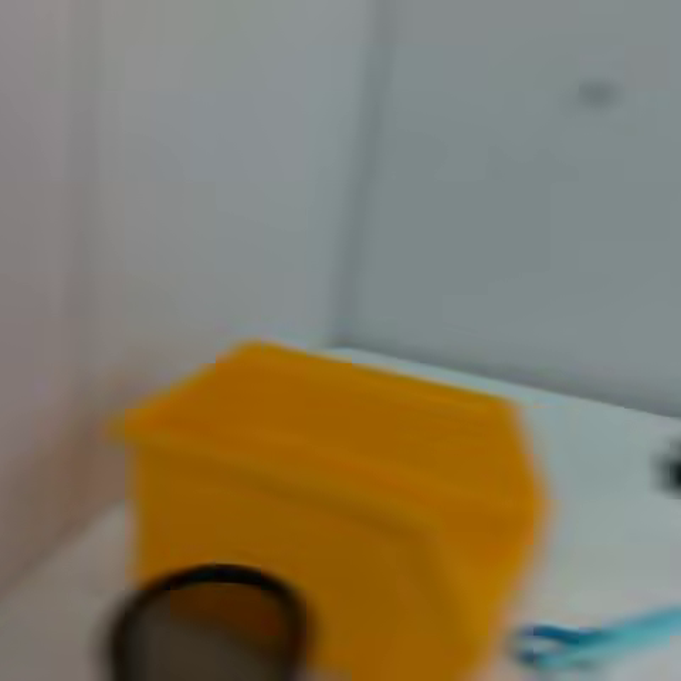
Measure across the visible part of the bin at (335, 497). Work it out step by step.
Actual size: about 21.5 cm
Opposite edges: (129, 468), (525, 562)
Size in the image = sqrt((525 - 129)^2 + (562 - 468)^2) = 407 px
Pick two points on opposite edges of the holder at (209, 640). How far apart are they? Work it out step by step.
Actual size: about 7.6 cm
Opposite edges: (114, 622), (305, 622)
Size in the image = 305 - 114 = 191 px
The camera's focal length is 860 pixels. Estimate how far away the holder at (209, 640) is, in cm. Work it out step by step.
Distance from the camera = focal length * actual size / size in the image = 860 * 7.6 / 191 = 34.2 cm
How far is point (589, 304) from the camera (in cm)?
78.5
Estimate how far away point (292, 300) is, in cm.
76.8
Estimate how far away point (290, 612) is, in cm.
36.2
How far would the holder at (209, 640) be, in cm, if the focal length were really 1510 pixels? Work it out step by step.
Distance from the camera = focal length * actual size / size in the image = 1510 * 7.6 / 191 = 60.1 cm
